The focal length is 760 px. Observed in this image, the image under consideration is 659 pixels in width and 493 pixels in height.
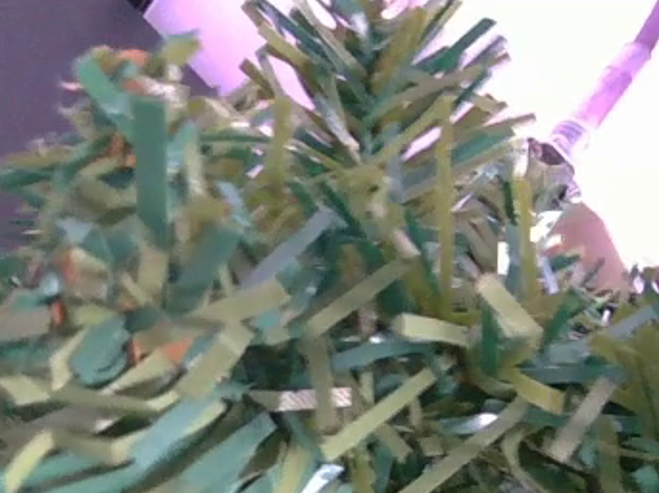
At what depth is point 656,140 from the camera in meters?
0.76

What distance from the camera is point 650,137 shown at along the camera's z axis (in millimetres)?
755

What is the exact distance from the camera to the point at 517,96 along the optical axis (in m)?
0.80

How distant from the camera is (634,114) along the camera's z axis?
29.61 inches

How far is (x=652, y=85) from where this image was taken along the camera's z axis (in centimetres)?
74.0

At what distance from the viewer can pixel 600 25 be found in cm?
75.2
